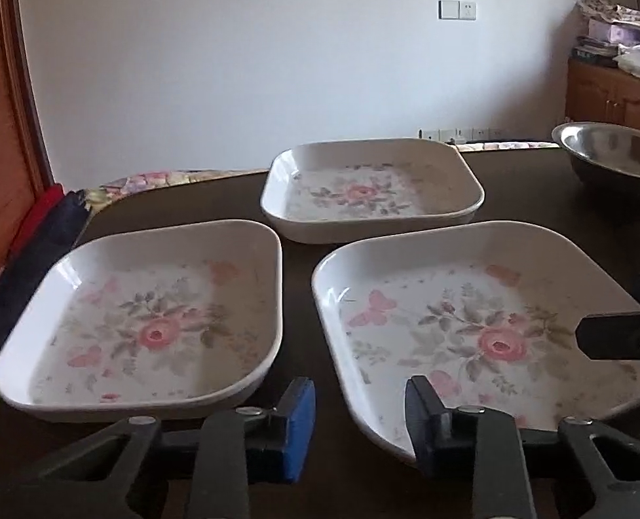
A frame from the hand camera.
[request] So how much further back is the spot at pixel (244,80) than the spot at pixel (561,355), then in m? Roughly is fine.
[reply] Just about 1.7 m.
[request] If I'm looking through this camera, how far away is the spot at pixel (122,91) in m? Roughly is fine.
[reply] I'd estimate 1.9 m.
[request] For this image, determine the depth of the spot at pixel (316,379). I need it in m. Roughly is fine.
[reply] Its depth is about 0.2 m.
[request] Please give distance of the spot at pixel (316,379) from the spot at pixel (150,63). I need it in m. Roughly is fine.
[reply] Around 2.0 m, point to point.
